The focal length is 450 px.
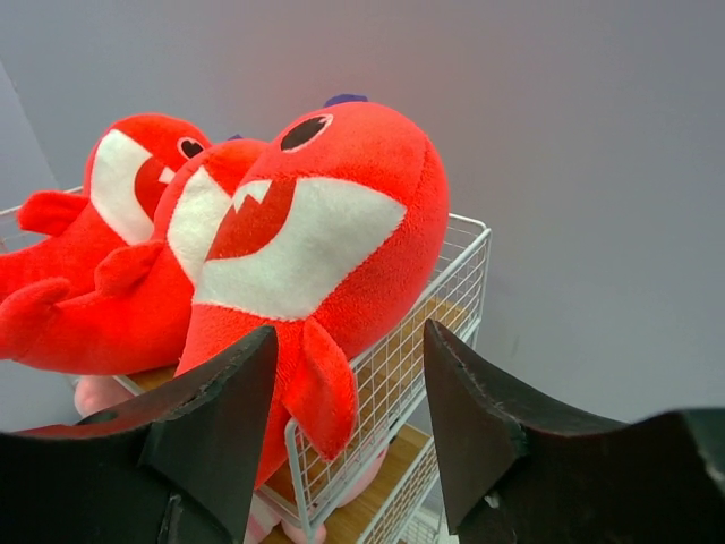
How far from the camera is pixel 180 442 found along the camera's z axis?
74 mm

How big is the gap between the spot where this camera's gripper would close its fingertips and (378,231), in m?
0.037

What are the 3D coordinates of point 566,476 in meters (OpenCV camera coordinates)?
(0.023, 0.022, 0.049)

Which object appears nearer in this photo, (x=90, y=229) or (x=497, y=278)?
(x=90, y=229)

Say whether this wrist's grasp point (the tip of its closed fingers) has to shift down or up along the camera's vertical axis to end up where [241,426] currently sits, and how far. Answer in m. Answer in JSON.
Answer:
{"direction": "down", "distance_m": 0.018}

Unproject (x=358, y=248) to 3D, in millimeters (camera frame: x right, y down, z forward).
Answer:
(-2, -9, 158)

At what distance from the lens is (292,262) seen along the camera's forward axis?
157mm

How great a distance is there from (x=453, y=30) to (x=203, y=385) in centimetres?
32.1

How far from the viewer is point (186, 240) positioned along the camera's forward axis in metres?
0.251

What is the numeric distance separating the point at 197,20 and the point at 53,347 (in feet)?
1.077

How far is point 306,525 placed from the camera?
20.8cm

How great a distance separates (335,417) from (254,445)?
0.103 ft

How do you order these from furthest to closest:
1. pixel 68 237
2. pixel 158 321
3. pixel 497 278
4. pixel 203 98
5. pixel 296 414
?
1. pixel 203 98
2. pixel 497 278
3. pixel 68 237
4. pixel 158 321
5. pixel 296 414

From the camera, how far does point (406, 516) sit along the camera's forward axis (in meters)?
0.380

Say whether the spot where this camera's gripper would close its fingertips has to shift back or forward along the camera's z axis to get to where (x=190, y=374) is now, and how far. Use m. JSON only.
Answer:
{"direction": "back", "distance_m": 0.049}

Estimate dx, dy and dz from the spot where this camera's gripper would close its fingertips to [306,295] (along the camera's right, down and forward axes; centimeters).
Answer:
(-1.5, -1.2, 1.0)

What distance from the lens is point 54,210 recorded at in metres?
0.295

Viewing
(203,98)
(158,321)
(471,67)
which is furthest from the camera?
(203,98)

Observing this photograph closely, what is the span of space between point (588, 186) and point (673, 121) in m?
0.063

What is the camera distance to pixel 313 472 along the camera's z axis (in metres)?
0.205

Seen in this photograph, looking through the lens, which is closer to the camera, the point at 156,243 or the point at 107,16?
the point at 156,243

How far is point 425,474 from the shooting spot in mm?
401

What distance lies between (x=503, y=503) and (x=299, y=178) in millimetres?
123

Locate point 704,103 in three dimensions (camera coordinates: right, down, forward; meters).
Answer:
(0.210, -0.106, 0.274)

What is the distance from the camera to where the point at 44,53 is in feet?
1.737

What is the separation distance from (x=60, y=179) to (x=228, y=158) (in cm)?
51.8

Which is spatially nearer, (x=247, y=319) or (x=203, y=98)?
(x=247, y=319)
